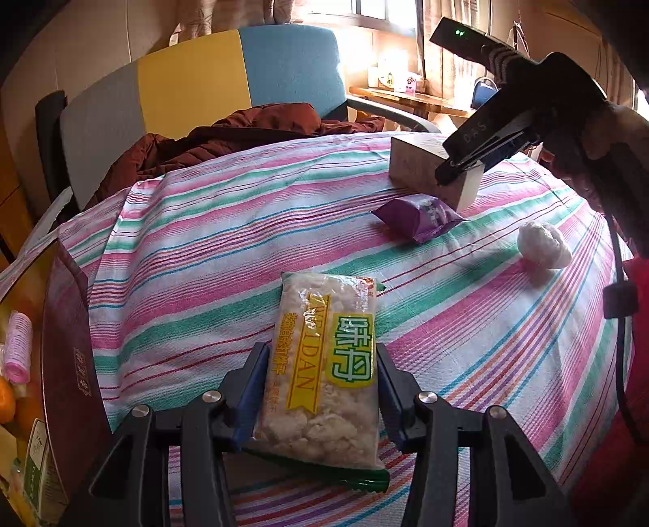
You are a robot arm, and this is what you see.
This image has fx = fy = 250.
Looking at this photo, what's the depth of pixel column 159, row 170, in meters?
0.366
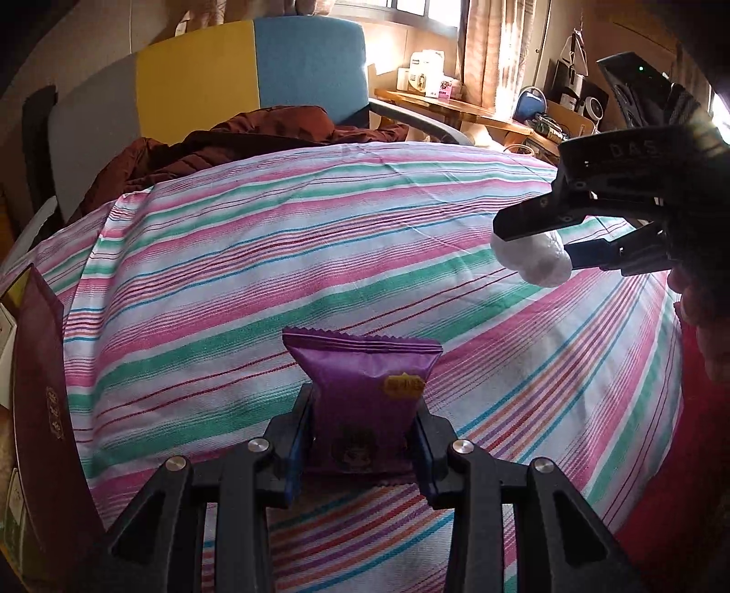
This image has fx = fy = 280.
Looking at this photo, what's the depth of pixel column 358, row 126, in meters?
0.807
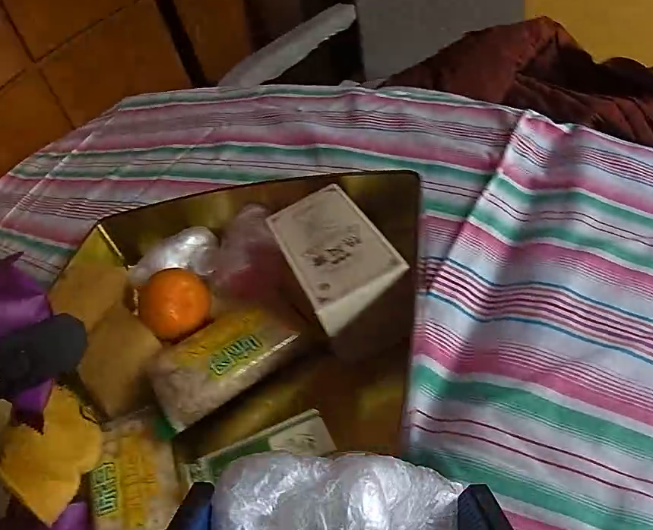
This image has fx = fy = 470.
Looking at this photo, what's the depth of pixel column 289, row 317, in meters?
0.274
